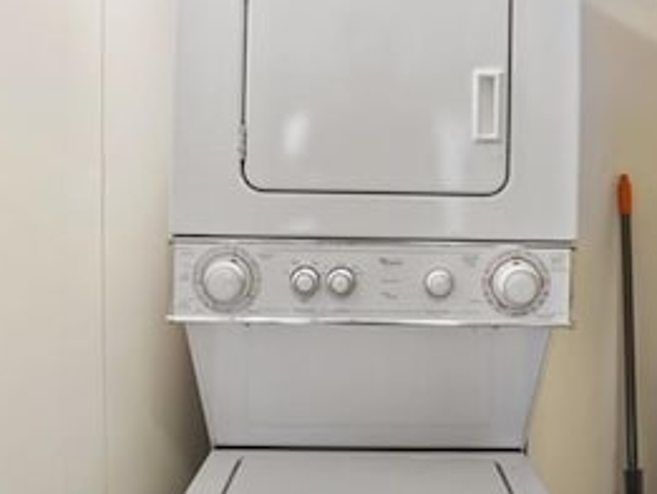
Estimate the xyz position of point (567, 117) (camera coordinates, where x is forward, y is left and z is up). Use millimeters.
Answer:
(1507, -467, 254)

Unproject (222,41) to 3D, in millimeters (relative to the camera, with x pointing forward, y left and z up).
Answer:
(1527, 201, 397)

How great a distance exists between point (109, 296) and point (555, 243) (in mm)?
848

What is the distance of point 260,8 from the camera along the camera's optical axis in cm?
152

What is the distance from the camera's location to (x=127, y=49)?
5.21 ft

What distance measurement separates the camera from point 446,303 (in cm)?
155

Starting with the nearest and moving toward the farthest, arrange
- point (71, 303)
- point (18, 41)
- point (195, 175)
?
1. point (18, 41)
2. point (71, 303)
3. point (195, 175)

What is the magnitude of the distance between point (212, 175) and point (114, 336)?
1.15ft

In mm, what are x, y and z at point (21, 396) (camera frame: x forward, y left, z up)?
(1134, 412, -198)

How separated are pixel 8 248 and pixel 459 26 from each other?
894 millimetres

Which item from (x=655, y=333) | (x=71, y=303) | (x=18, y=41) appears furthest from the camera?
(x=655, y=333)

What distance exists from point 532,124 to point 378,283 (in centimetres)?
43

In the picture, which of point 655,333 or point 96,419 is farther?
point 655,333

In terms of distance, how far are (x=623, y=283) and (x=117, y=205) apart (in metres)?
1.23

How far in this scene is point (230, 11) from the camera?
152cm

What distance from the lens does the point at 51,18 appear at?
1203 millimetres

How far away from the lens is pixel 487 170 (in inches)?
59.9

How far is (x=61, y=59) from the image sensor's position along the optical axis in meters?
1.25

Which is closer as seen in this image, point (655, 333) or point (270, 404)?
point (270, 404)

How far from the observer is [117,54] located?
5.02ft

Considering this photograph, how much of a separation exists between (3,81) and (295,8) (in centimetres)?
64

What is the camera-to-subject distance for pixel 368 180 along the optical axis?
1531mm
